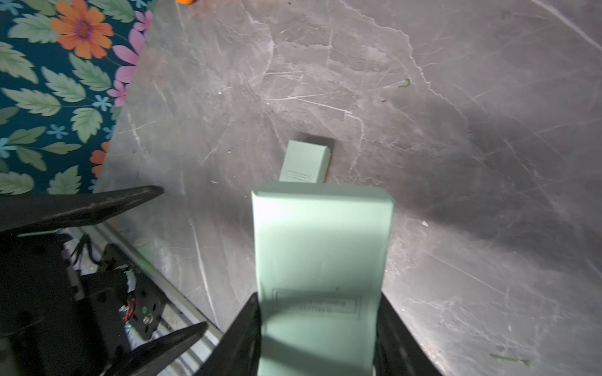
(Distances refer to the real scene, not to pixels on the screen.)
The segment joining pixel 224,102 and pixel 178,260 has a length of twenty-six centimetres.
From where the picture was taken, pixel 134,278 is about thirty-seven centimetres away.
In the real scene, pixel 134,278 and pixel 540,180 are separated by fifty-seven centimetres, point to point.
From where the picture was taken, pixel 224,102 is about thirty-six centimetres away.
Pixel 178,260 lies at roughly thirty-five centimetres from the camera.
